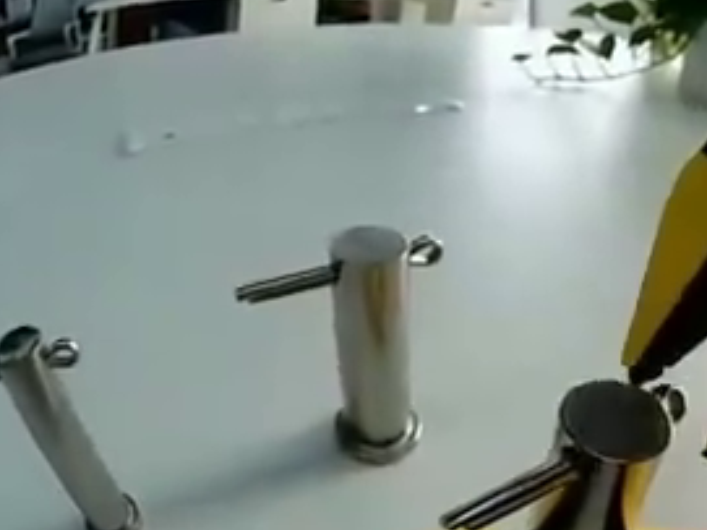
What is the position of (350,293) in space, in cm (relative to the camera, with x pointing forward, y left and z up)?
(13.2, 0.1, -0.7)

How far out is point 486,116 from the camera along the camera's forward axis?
0.470 meters

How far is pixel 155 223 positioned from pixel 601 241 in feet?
0.800

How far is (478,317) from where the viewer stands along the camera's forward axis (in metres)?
0.216

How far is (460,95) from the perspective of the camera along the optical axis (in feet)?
1.738

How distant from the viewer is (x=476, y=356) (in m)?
0.197

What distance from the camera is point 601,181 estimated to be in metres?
0.345

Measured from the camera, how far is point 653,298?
9.7 cm

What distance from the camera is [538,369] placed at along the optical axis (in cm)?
18.8

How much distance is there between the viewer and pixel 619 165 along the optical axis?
1.229ft

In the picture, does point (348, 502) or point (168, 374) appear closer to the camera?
point (348, 502)

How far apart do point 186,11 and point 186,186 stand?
4685mm

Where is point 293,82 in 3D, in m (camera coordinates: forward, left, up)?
(0.567, 0.073, 0.190)

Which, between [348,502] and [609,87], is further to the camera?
[609,87]

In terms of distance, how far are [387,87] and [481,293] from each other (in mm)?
371

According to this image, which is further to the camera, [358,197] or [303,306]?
[358,197]

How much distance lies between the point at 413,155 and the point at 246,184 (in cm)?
11.8
